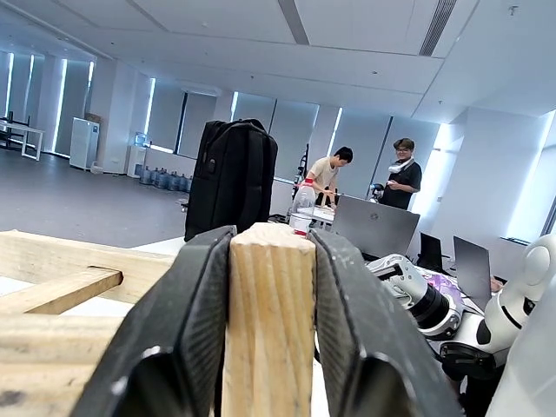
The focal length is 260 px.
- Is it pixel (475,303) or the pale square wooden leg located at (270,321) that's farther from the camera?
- Pixel (475,303)
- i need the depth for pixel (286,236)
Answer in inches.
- Approx. 3.4 in
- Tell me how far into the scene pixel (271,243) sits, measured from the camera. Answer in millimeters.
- Approx. 78 mm
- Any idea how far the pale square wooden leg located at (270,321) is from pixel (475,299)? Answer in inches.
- Approx. 44.4 in
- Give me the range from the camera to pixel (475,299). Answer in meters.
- Approx. 0.932 m
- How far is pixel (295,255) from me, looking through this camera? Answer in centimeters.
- Approx. 7.6 cm
